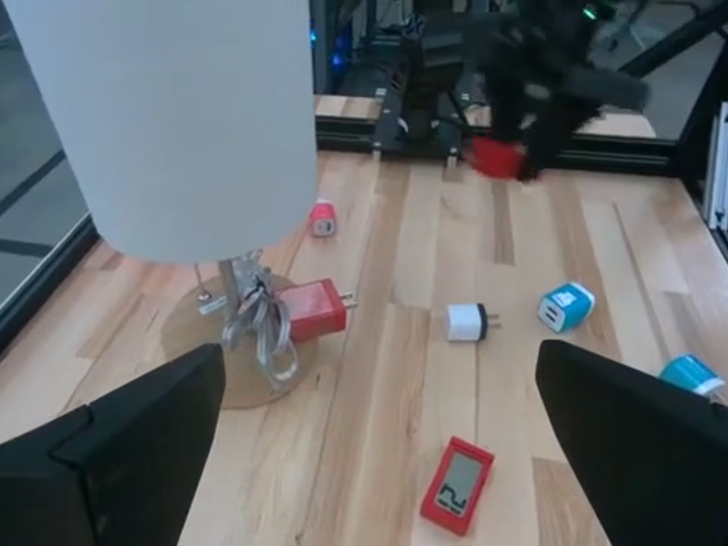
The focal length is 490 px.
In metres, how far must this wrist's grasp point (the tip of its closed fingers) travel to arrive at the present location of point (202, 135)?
0.195

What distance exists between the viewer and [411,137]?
720 mm

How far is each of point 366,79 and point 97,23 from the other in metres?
2.618

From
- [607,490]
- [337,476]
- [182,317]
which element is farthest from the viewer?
[182,317]

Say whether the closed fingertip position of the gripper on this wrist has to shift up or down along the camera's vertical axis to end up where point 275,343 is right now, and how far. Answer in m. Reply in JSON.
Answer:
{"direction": "down", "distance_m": 0.036}

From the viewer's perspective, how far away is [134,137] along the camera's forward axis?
25.1 cm

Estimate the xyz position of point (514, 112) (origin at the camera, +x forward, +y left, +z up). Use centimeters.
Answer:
(43.8, -13.2, 14.0)

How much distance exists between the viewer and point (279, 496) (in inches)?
14.40

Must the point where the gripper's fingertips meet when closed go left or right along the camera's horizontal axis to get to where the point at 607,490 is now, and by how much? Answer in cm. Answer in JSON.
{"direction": "right", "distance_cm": 3.7}

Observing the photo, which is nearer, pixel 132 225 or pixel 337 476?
pixel 132 225

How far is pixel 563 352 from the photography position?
0.100 meters

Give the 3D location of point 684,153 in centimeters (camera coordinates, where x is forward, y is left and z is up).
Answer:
(68.3, -43.5, 16.2)

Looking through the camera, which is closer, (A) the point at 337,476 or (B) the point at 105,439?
(B) the point at 105,439

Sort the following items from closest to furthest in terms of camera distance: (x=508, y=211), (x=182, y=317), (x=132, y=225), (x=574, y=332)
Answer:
(x=132, y=225)
(x=182, y=317)
(x=574, y=332)
(x=508, y=211)

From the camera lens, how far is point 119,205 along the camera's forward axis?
0.281m

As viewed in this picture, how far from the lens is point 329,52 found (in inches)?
89.71

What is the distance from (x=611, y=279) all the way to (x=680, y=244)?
119 millimetres

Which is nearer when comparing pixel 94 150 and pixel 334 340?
pixel 94 150

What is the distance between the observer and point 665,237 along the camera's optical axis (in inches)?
23.67

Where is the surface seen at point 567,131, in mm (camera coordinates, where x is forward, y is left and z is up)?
(416, -169, 118)

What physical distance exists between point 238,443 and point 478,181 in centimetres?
47.7

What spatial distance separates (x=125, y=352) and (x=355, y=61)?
2.645 metres

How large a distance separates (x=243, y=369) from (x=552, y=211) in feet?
1.456

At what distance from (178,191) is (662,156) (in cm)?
68.8

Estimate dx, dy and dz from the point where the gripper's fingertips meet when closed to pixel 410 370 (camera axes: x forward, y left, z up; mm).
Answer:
(343, -37, -70)

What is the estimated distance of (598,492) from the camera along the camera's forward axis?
0.289ft

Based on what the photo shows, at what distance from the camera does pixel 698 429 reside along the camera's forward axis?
67 mm
